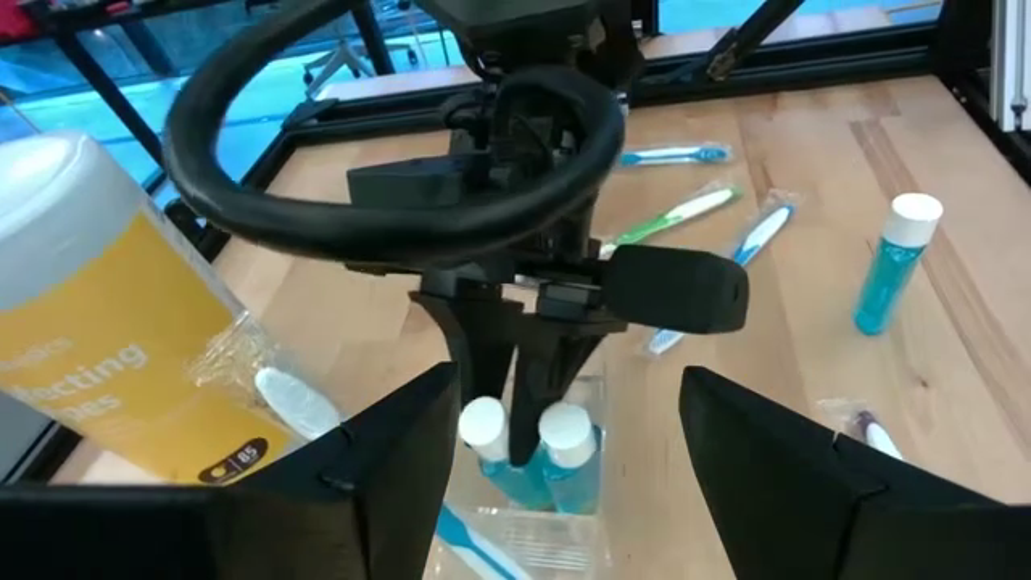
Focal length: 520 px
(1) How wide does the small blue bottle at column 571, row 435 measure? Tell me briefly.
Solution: About 0.024 meters across.
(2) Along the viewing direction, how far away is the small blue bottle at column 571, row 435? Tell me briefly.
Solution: Its depth is about 0.221 meters.
